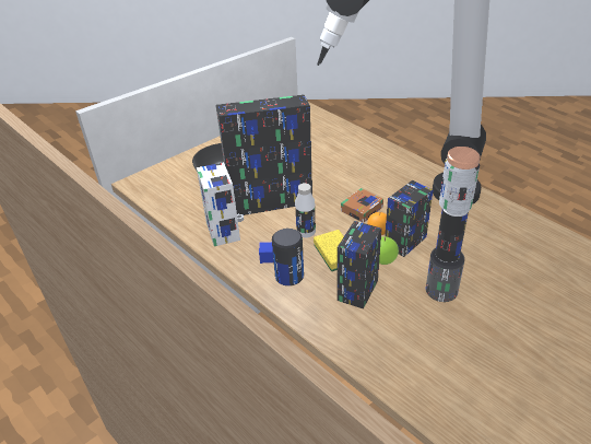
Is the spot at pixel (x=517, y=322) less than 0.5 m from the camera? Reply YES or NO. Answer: NO.
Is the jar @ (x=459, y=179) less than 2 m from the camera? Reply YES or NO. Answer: YES.
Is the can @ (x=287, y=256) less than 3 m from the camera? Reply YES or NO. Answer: YES.
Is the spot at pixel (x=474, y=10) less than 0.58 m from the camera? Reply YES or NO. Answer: NO.
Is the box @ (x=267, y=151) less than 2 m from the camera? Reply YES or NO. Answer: YES.
